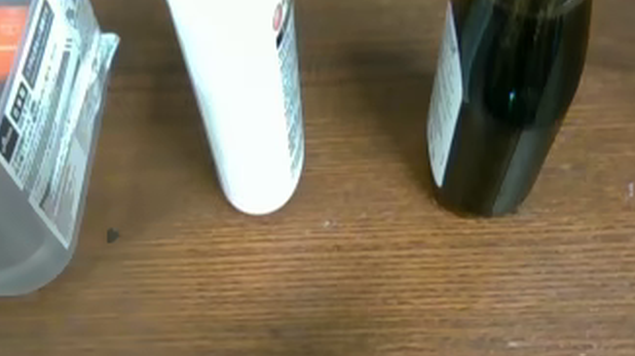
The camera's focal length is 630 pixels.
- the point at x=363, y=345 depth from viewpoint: 189 mm
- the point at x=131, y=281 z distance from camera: 204 mm
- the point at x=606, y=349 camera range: 186 mm
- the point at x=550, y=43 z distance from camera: 155 mm
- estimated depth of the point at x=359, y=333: 191 mm
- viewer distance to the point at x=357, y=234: 211 mm
